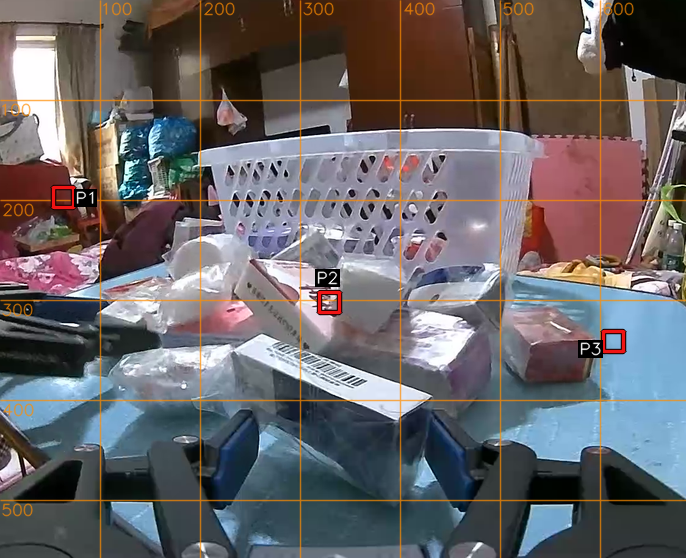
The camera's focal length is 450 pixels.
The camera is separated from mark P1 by 289 centimeters.
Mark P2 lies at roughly 22 centimeters from the camera.
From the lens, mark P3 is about 26 centimeters away.
